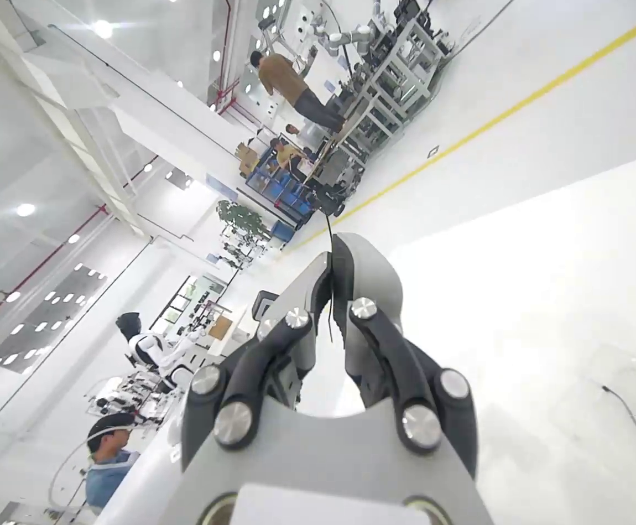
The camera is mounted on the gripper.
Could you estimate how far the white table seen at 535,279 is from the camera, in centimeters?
34.3 cm.

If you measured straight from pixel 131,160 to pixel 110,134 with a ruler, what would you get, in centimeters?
Around 84.0 cm, point to point.

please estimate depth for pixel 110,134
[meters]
The depth is 4.931 m.

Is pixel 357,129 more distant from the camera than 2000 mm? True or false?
true

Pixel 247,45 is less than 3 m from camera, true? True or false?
false

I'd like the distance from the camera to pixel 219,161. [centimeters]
Somewhere near 475.5 cm.

